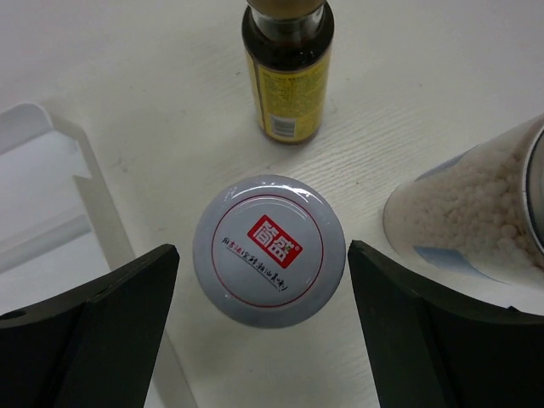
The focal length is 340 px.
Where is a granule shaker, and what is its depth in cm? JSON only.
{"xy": [467, 213], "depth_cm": 12.0}
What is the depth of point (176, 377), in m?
0.21
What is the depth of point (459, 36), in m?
0.23
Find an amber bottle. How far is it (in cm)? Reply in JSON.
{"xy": [286, 81], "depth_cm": 14.1}
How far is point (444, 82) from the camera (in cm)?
23.0
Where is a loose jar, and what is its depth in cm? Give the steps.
Location: (269, 250)
Edges: (269, 175), (269, 327)
Size in the image = 327 - 175 = 152 px
Physical size: about 5.7 cm
Distance = focal length * physical size / size in the image = 340 * 5.7 / 152 = 12.8 cm
